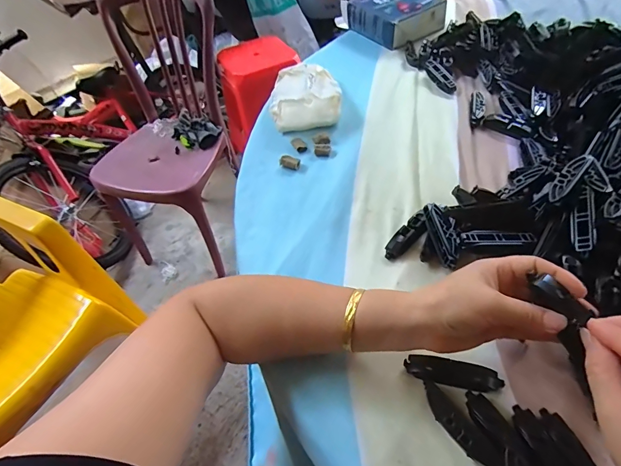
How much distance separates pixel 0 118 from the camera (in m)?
1.55

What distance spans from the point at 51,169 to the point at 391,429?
1768 mm

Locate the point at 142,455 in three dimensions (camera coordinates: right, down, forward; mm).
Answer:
(-104, 139, 229)

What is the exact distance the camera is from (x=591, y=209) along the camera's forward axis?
0.33 m

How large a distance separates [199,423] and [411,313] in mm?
1065

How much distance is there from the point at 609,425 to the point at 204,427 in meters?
1.13

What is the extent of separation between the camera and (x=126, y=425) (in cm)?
23.7

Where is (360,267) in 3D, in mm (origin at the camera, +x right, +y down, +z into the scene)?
(56, 38, 391)

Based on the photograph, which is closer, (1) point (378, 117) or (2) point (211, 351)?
(2) point (211, 351)

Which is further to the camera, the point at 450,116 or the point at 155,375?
the point at 450,116

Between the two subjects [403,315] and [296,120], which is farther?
[296,120]

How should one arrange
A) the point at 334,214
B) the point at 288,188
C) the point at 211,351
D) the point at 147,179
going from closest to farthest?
1. the point at 211,351
2. the point at 334,214
3. the point at 288,188
4. the point at 147,179

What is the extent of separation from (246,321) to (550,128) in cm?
46.6

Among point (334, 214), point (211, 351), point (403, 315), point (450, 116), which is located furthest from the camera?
point (450, 116)

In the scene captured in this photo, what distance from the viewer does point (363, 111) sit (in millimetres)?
577

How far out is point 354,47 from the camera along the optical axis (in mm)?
724

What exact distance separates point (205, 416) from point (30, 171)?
47.94 inches

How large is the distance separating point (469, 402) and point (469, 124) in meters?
0.39

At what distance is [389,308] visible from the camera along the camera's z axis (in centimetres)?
27.1

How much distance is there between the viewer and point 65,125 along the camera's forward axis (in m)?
1.72

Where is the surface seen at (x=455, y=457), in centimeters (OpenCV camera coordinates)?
(11.2, 17.3, 26.4)

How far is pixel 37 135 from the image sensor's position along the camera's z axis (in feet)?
5.56

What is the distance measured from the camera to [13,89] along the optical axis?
2.10 meters
